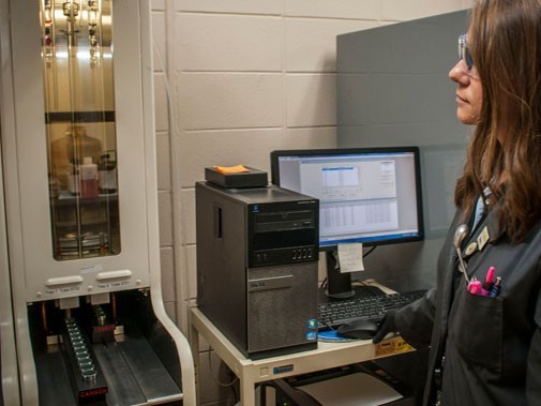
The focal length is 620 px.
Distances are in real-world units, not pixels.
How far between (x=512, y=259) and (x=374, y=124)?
1264mm

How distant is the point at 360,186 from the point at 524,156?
106cm

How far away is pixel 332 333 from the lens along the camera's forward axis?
1875mm

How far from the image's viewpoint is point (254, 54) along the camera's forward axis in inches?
92.0

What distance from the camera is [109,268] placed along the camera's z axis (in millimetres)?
1650

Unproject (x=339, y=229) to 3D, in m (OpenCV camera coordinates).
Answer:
(0.24, 0.09, 2.15)

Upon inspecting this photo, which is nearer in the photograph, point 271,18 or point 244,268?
point 244,268

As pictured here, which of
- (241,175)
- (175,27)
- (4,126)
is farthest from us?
(175,27)

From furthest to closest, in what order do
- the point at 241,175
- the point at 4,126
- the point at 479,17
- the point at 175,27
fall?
1. the point at 175,27
2. the point at 241,175
3. the point at 4,126
4. the point at 479,17

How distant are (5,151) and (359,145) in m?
1.36

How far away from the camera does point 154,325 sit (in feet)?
5.64

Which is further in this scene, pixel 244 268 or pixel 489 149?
pixel 244 268

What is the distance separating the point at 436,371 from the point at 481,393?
0.61 ft

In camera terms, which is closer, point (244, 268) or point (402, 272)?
point (244, 268)

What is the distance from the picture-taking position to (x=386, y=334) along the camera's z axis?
1.86 m

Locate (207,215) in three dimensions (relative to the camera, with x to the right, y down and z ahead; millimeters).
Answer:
(-195, 40, 1919)

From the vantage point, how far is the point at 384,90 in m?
2.26

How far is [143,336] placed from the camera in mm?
1767

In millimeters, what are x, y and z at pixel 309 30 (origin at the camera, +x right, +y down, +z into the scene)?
(150, -671, 2430)

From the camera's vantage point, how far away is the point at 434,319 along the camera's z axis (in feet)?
5.23

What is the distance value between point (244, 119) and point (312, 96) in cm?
31

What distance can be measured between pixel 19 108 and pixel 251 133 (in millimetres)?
1022

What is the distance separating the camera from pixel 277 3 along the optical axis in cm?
235
